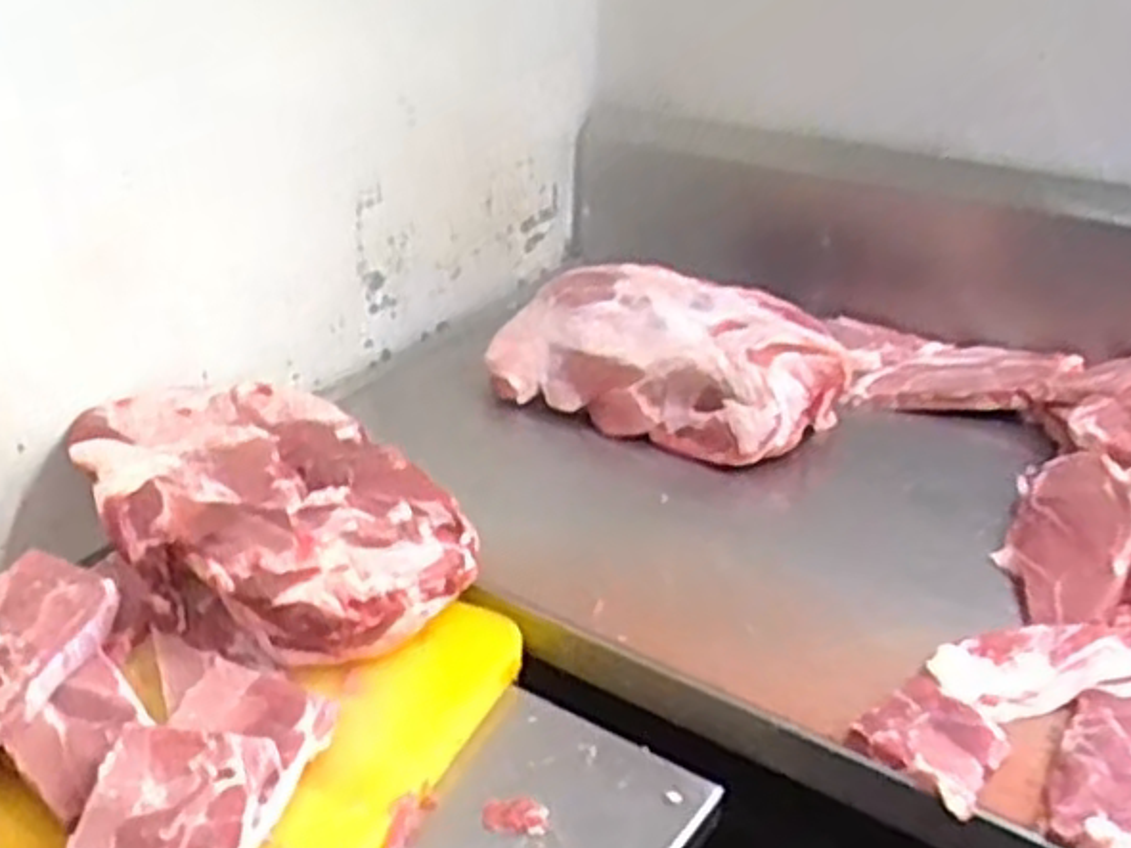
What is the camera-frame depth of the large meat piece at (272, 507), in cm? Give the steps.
Edges: (95, 408), (408, 640)
Actual span across the line of sight ≈ 32.5 cm
Span in the image = √((408 − 95)² + (640 − 408)²) = 390 px
Focal length ≈ 1170 px
Depth = focal length × actual span ÷ span in the image = 1170 × 32.5 ÷ 390 = 97.5 cm
